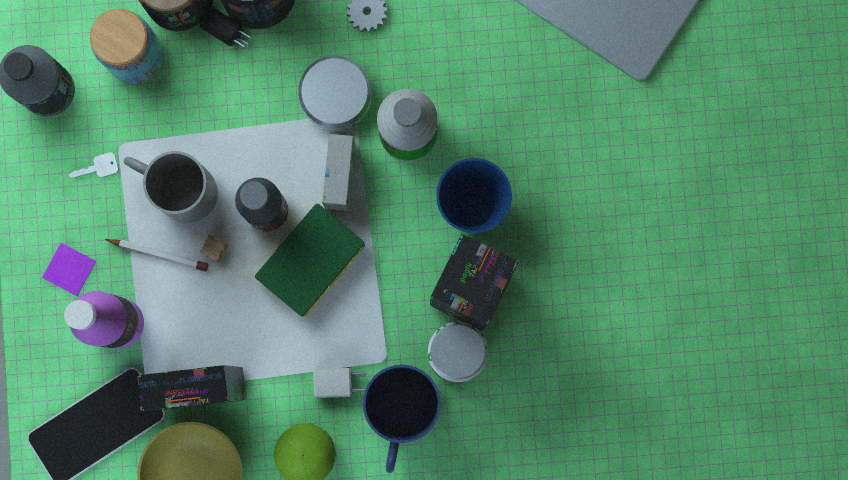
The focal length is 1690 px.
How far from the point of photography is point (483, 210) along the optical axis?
199.3cm

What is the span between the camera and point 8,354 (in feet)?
6.501

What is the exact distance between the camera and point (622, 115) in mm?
2007

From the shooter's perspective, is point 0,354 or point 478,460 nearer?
point 478,460

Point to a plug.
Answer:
(222, 27)

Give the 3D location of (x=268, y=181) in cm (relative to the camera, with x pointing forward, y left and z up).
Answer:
(188.2, 17.3, 6.5)

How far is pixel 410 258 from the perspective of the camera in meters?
1.992

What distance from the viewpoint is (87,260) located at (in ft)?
6.521

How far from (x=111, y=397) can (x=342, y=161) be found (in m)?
0.386

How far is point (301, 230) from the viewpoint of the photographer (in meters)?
1.958

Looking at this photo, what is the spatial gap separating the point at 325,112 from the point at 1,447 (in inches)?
40.19

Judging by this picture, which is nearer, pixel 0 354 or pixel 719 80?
pixel 719 80

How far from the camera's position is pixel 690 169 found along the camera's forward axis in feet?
6.567

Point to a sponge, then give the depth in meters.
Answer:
[310,260], 1.955 meters

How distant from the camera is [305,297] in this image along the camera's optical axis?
1.951 m

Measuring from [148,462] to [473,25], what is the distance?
25.15 inches

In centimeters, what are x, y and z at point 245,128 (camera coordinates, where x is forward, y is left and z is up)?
(200.2, 21.1, 13.2)

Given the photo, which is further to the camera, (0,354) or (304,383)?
(0,354)

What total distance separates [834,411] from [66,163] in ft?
3.110
